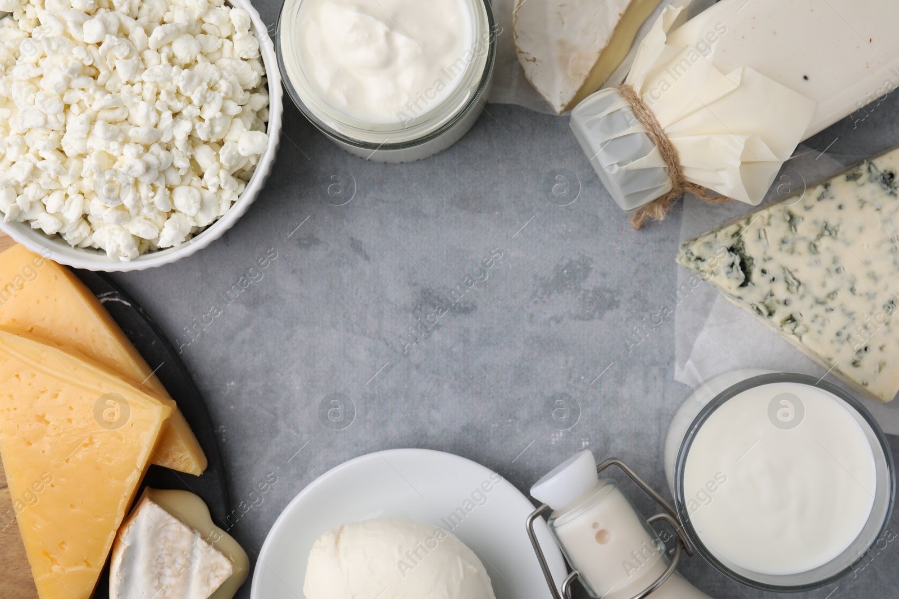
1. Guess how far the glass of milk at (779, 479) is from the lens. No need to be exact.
About 0.27 metres.
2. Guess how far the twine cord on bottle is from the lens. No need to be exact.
About 0.28 metres.
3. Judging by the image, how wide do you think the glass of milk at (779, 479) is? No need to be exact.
Somewhere near 0.08 metres.
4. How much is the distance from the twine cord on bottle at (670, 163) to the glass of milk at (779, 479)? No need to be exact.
~0.11 metres
